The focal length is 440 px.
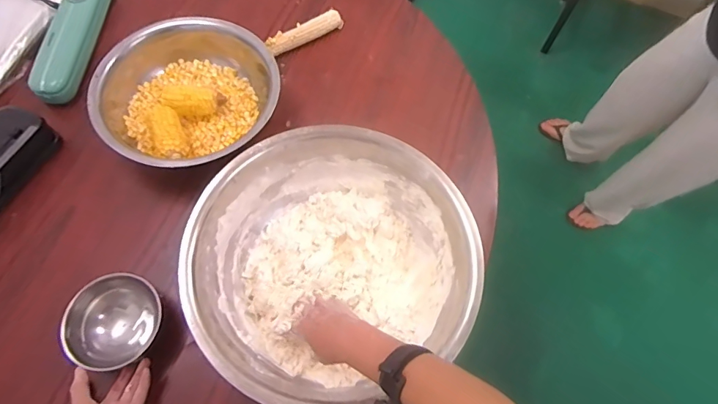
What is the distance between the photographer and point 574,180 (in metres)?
1.652

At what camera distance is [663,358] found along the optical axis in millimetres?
1419

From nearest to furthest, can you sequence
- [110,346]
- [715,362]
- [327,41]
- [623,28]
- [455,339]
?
[455,339]
[110,346]
[327,41]
[715,362]
[623,28]

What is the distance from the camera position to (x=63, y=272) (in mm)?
765

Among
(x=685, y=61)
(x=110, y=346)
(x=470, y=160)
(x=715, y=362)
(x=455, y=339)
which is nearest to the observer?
(x=455, y=339)

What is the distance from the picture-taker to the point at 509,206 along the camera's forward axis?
1.745 meters

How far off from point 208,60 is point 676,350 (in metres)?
1.646

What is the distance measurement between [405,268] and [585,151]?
3.724ft

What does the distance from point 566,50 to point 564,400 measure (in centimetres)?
135.8

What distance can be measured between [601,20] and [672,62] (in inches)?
29.21

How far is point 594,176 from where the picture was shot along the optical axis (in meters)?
1.607

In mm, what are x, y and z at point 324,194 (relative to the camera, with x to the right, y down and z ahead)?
(-60, -13, 771)

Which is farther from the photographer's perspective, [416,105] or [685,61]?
[685,61]

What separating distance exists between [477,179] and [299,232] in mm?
351

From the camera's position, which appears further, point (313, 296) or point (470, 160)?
point (470, 160)

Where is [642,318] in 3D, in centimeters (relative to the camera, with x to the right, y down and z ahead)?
(93.6, 38.5, 144.9)

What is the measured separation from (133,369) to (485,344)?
1331 millimetres

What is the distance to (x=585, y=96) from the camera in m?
1.725

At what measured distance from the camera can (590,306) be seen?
1.531m

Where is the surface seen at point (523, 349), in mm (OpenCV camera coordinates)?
(594, 533, 1588)

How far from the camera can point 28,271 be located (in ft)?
2.522

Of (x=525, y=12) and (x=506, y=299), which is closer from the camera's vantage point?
(x=506, y=299)

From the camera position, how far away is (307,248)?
71.2 centimetres
